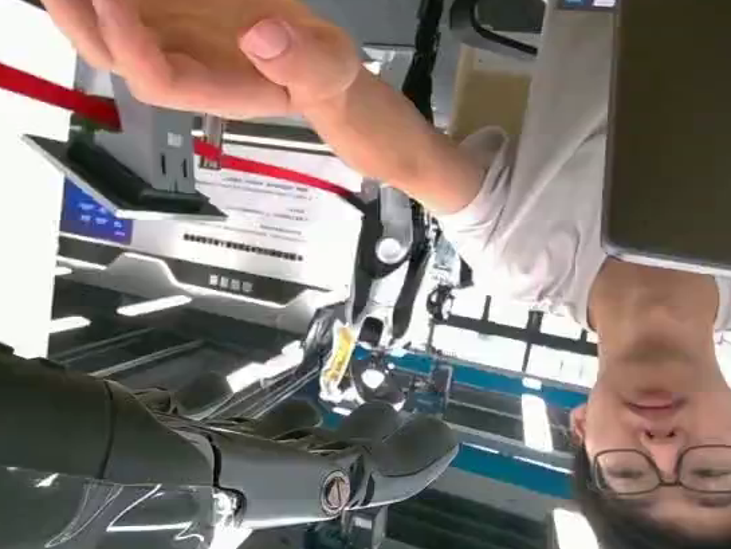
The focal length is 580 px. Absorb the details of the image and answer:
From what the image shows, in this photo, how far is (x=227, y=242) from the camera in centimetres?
786.3

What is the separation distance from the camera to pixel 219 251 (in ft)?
25.99

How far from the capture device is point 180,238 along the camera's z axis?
805.9 centimetres

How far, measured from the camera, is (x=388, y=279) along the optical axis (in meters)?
1.93

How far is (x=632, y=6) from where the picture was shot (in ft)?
0.63

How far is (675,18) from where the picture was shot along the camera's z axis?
18.8cm

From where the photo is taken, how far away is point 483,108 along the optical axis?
8.395 ft
